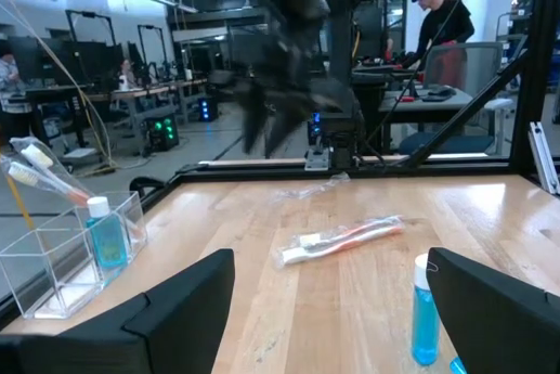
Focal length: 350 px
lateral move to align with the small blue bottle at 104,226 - 237 mm to the left
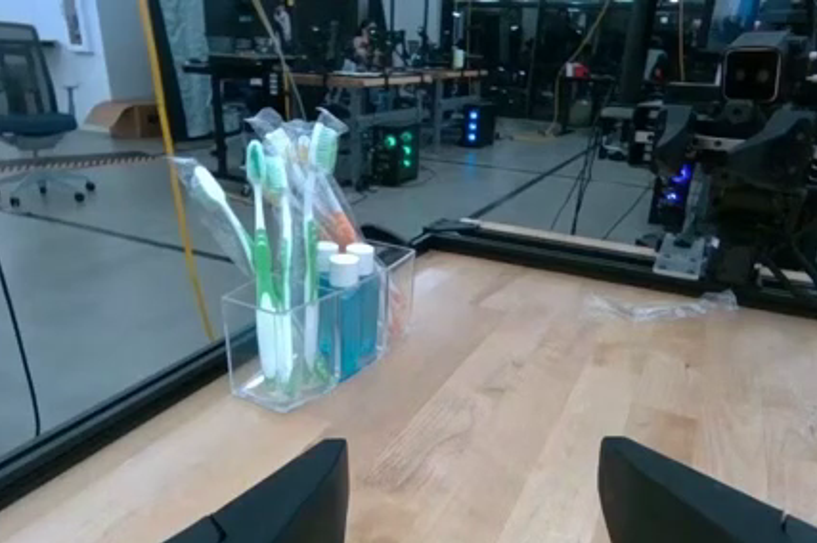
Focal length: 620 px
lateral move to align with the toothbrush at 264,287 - 120 mm to the left
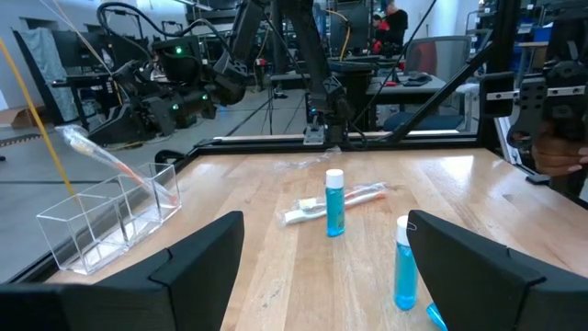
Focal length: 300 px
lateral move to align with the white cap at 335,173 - 39 mm to the right
